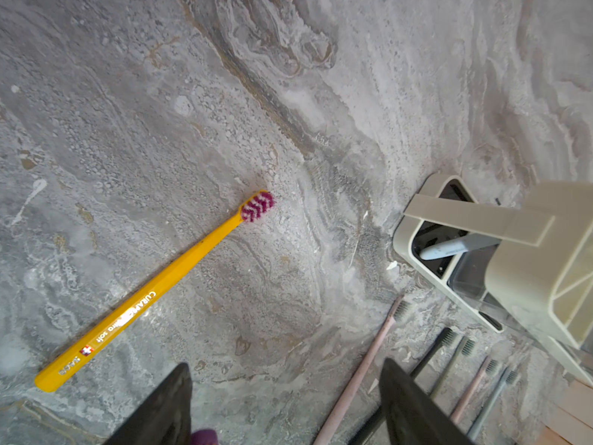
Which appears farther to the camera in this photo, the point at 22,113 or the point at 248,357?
the point at 248,357

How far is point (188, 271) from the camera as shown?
6.47 inches

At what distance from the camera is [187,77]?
0.478 feet

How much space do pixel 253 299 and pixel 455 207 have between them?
170mm

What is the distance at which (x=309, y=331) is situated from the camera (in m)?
0.222

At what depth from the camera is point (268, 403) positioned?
221 mm

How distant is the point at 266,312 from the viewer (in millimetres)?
200

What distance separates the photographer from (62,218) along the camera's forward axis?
0.135 meters

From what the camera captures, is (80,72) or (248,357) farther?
(248,357)

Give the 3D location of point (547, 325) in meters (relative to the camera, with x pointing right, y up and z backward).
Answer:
(0.152, -0.059, -0.158)

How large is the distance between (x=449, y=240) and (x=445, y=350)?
16.3cm

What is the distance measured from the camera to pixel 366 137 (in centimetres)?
20.3

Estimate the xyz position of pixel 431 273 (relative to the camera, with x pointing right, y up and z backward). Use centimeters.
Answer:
(12.8, -4.6, -24.3)

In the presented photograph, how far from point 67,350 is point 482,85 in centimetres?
37.5

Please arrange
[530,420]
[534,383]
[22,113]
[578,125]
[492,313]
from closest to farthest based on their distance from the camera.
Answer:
[22,113]
[492,313]
[578,125]
[534,383]
[530,420]

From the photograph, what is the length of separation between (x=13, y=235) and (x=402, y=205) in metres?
0.270

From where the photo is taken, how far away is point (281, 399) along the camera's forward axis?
225mm

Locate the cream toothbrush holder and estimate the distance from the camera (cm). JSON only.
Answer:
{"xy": [516, 271], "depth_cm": 15.3}
